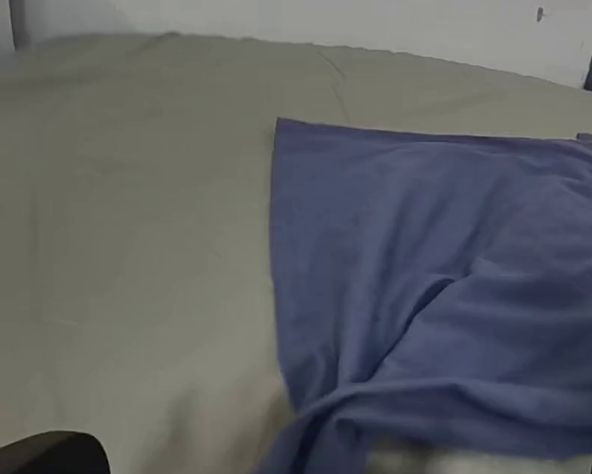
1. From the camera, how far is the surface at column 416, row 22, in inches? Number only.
42.0
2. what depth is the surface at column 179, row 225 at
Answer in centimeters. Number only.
37.0
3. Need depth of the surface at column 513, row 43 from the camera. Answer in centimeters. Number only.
106.0
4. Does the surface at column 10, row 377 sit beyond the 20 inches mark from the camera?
Nope.
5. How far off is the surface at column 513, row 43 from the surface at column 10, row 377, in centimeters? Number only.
134.1
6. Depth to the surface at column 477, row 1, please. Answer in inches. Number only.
39.6
